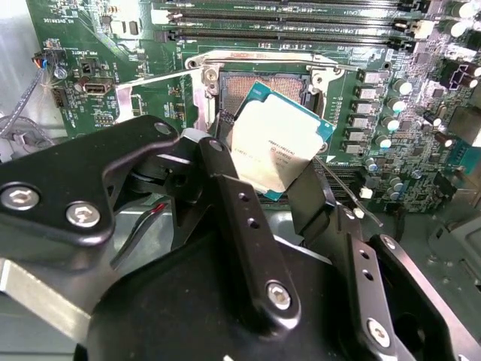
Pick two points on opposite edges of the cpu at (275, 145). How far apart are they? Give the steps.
Actual size ≈ 4.5 cm
Edges: (233, 119), (307, 165)
Apparent size = √((307 − 233)² + (165 − 119)²) = 87 px
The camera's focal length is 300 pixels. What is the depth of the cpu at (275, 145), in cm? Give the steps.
Depth = focal length × actual size ÷ apparent size = 300 × 4.5 ÷ 87 = 15.5 cm
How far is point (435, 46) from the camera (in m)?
0.185
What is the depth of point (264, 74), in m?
0.193
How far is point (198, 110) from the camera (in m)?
0.198
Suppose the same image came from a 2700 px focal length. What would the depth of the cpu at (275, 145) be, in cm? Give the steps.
Depth = focal length × actual size ÷ apparent size = 2700 × 4.5 ÷ 87 = 139.7 cm
